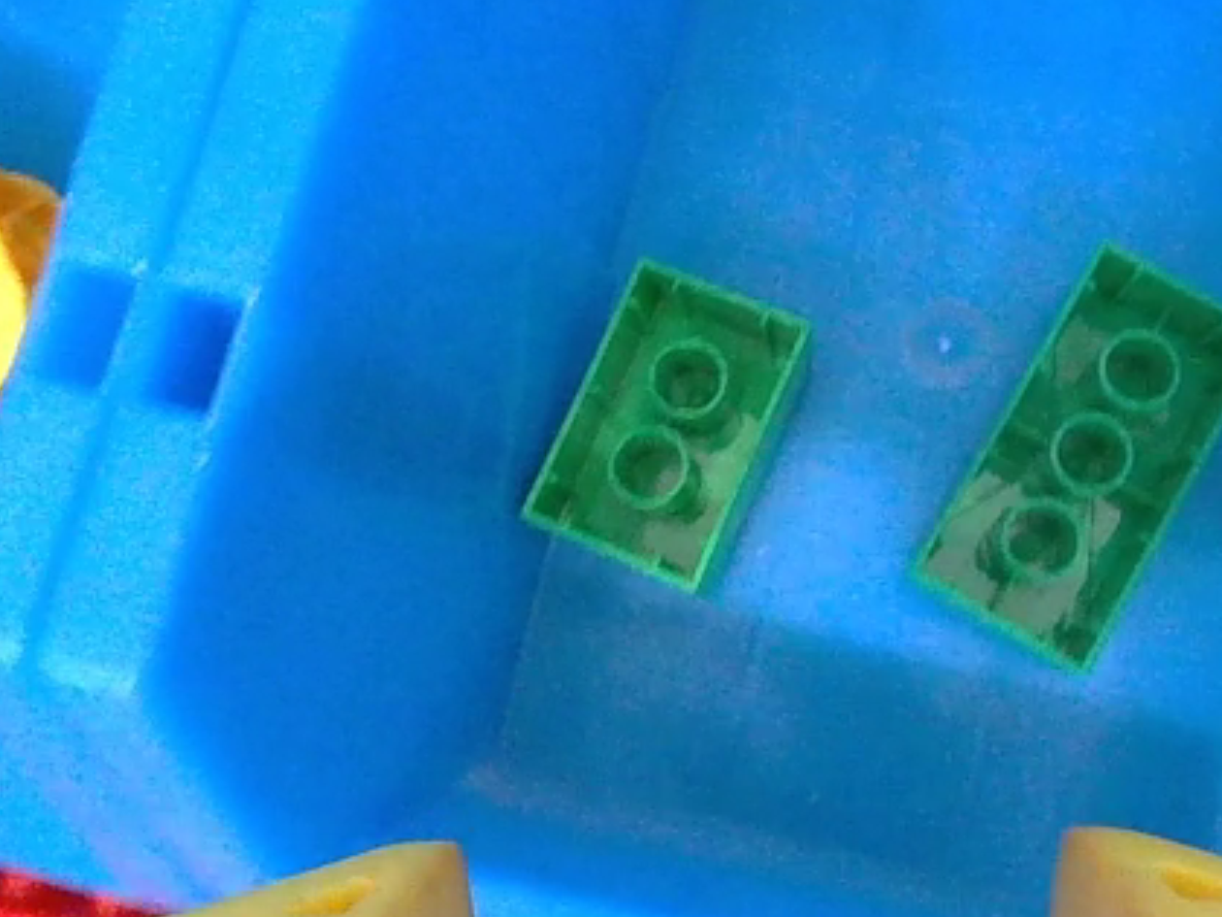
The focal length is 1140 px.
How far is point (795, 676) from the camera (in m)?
0.199
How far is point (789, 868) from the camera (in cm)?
19.0
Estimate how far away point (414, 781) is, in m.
0.164
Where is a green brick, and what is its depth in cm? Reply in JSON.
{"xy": [1060, 510], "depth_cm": 17.9}
